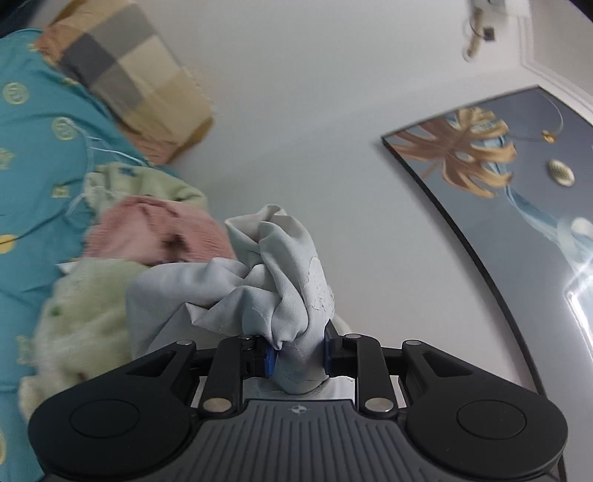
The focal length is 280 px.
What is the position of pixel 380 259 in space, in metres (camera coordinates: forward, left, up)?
(0.746, -0.225, -0.003)

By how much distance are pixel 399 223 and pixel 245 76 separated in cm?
81.8

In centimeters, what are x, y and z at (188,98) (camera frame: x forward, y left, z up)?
(79.9, 38.9, 56.7)

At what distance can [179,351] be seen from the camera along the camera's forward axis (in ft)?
0.29

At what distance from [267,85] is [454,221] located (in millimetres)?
879

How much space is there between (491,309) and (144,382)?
717 mm

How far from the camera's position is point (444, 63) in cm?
96.0

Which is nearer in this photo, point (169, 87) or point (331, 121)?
point (169, 87)

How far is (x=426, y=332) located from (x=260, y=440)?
0.65 metres

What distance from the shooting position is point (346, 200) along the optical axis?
2.959 ft

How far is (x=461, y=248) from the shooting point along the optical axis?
65.8cm

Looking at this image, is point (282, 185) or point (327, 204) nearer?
point (327, 204)

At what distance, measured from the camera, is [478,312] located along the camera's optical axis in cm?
56.4

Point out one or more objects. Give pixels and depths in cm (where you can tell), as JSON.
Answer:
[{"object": "pale green blanket", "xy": [82, 322], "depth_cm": 29.4}, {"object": "white garment", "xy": [281, 281]}, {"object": "checked pillow", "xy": [125, 77], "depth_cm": 58.1}, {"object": "pink towel", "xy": [148, 229], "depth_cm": 47.1}, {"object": "teal bedsheet", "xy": [33, 148]}, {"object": "white wall", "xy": [315, 111], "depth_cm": 111.6}]

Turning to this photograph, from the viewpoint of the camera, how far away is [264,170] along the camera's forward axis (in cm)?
117.5

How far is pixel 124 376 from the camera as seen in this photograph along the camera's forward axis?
63 mm

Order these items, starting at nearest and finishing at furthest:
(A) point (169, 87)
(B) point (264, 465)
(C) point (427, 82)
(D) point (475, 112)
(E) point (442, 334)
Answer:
1. (B) point (264, 465)
2. (E) point (442, 334)
3. (A) point (169, 87)
4. (D) point (475, 112)
5. (C) point (427, 82)

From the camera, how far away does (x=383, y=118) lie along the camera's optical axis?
1.05 m
